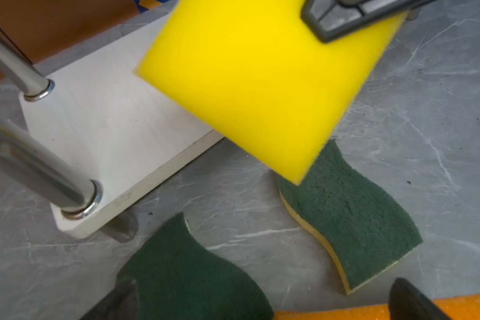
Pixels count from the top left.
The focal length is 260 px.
Is the gap between the fingertips and the chrome post seen at [62, 184] smaller than 30 cm? True or false?
true
Relative to the gripper, is the green sponge seen at [204, 309] on the left? True or false?
true
Could you tell me how far to the left or right the yellow sponge seen at [238, 60] is from the fingers? I need it in centimeters. Reply in plain English.
That's 0.7 cm to the left.
What is the depth gap between the gripper fingertips and the yellow sponge seen at [238, 60], along the approach direction only? I need it in centimeters. Reply in plain English.
2.5 cm or so.
what is distance of the green sponge seen at [204, 309] to the camera
I need it in centimeters. Reply in plain English.
Somewhere near 18.5 cm.
